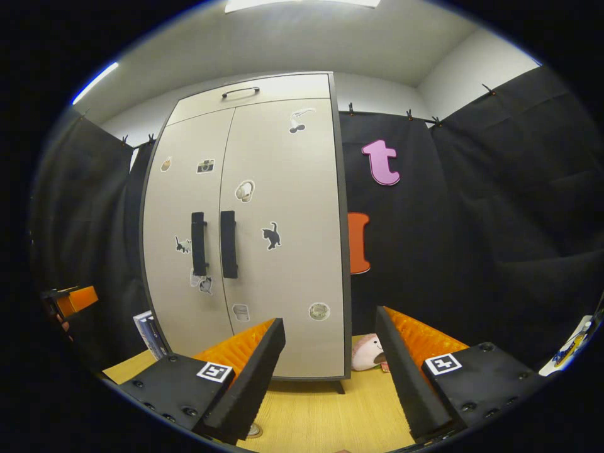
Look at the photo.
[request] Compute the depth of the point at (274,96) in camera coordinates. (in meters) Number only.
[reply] 0.454
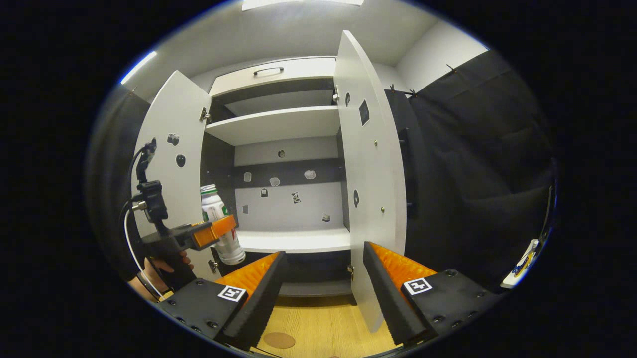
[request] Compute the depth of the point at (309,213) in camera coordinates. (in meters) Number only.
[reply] 0.729
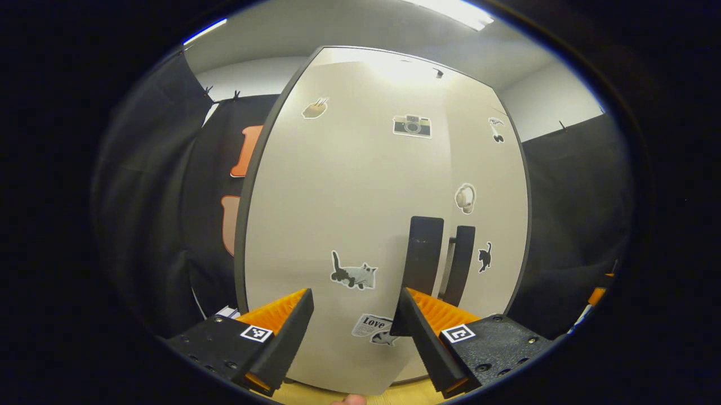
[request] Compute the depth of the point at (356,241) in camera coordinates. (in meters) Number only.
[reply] 0.208
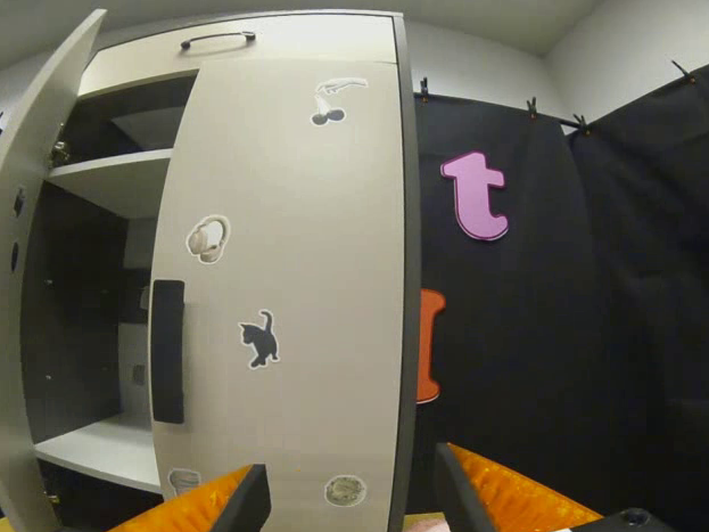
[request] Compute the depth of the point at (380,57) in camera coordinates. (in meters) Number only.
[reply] 0.428
